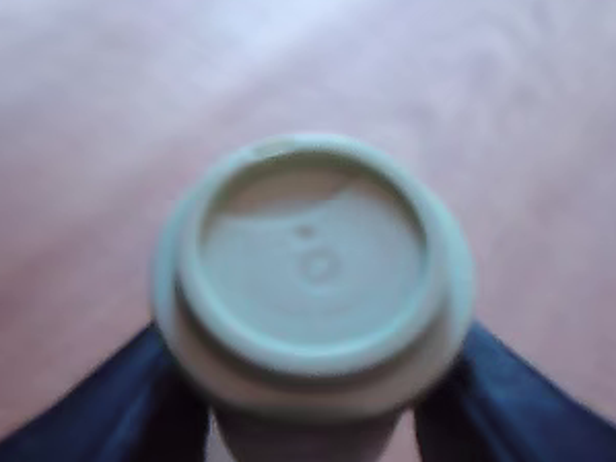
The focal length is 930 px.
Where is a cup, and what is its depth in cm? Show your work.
Pixel: (314, 271)
Edge pixels: (214, 410), (405, 169)
Span in the image = √((405 − 214)² + (410 − 169)²) = 308 px
Actual span ≈ 3.3 cm
Depth = focal length × actual span ÷ span in the image = 930 × 3.3 ÷ 308 = 10.0 cm
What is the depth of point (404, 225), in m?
0.102
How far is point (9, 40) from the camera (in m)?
0.340
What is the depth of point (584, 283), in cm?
26.9
